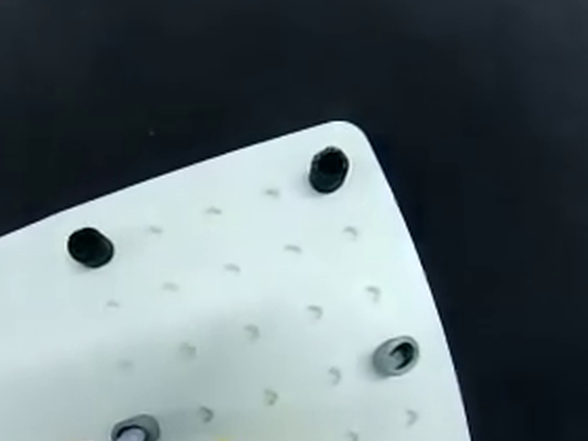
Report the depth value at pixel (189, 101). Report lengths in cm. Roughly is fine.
16 cm
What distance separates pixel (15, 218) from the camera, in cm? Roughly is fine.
14 cm
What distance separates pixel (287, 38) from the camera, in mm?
178 mm
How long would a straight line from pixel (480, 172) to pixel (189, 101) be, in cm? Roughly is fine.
11 cm
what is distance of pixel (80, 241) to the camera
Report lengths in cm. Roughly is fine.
13 cm
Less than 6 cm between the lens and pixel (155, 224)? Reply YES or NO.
NO
